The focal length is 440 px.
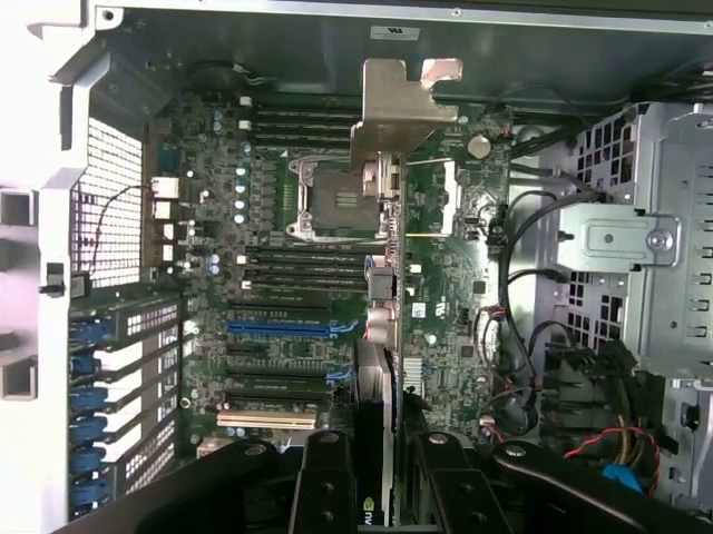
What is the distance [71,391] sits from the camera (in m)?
0.266

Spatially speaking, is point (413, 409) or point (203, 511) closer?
point (203, 511)

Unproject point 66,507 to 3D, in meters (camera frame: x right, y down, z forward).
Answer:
(-0.164, 0.134, 0.245)

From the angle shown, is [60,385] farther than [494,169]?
No

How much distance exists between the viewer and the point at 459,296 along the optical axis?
1.276 ft

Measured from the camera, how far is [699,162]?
303mm

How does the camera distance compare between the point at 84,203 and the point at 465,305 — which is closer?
the point at 84,203

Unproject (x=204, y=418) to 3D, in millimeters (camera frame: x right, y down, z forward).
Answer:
(-137, 133, 395)

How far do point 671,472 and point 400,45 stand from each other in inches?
13.81

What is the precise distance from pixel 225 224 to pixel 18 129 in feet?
0.717

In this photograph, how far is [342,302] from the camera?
388 millimetres

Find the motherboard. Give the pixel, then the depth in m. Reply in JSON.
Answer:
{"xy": [446, 278], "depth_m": 0.388}

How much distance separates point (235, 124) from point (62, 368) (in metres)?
0.238

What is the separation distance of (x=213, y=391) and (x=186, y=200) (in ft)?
0.562

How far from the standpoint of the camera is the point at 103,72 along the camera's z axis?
9.80 inches

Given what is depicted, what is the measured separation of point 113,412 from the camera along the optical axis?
0.286 metres

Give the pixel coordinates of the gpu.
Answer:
[382,295]

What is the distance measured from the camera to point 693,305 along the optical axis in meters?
0.309

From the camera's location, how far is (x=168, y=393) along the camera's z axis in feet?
1.221
